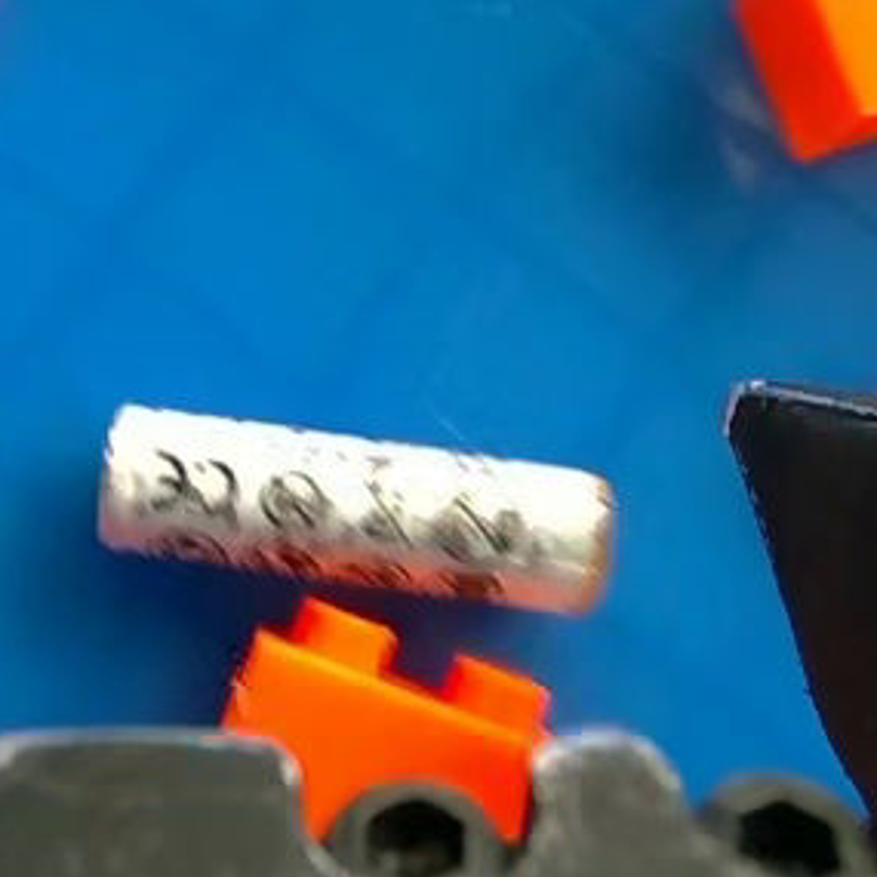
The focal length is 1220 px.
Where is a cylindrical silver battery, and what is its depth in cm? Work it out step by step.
Pixel: (318, 506)
Endpoints: (105, 474), (611, 549)
Apparent size = √((611 − 105)² + (549 − 474)²) = 512 px
Real size ≈ 5.4 cm
Distance from the camera = focal length × real size ÷ apparent size = 1220 × 5.4 ÷ 512 = 12.9 cm
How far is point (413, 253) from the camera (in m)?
0.149
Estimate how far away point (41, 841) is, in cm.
5.1
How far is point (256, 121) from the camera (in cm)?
15.1
